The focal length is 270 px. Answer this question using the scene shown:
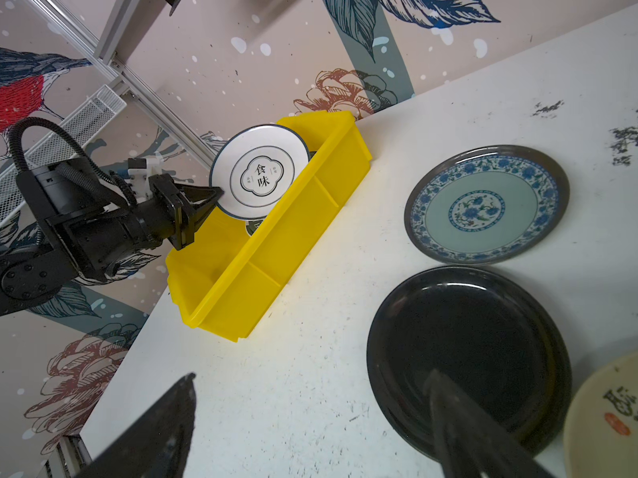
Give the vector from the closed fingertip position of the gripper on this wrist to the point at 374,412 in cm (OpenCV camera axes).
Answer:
(5.3, 10.2, 15.9)

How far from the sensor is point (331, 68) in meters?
0.537

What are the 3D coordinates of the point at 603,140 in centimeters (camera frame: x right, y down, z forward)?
(27.9, -9.0, 26.8)

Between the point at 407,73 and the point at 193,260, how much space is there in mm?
530

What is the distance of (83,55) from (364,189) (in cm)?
75.4

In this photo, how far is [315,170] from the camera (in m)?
0.380

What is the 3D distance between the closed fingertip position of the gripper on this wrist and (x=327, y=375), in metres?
0.226

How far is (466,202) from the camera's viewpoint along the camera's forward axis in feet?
1.033

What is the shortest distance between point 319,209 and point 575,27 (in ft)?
1.389

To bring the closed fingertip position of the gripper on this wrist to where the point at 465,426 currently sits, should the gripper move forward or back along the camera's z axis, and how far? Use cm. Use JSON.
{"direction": "back", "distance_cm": 2.1}

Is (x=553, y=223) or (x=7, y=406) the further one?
(x=7, y=406)

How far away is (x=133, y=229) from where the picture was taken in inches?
13.55

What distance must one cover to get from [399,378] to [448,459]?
0.181 meters

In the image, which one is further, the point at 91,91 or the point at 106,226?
the point at 91,91

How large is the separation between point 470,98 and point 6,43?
90.7 centimetres

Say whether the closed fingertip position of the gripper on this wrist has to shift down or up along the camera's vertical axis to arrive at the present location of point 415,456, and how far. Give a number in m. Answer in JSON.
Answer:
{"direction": "down", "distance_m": 0.115}

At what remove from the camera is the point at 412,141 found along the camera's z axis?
0.437 m

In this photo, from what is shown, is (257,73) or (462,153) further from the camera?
(257,73)

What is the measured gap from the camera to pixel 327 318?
343mm

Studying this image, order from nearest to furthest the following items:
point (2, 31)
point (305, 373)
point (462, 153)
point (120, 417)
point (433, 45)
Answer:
point (305, 373), point (462, 153), point (433, 45), point (120, 417), point (2, 31)

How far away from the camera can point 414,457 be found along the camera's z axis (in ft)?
0.727

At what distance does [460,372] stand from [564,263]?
125 mm

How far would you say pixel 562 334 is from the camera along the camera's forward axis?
0.693 feet

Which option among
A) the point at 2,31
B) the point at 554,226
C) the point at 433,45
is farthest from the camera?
the point at 2,31

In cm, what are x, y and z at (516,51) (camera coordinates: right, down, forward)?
(30.3, -27.0, 41.7)

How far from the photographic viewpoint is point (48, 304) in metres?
0.573

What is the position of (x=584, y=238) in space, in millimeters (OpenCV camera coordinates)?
(227, 0, 234)
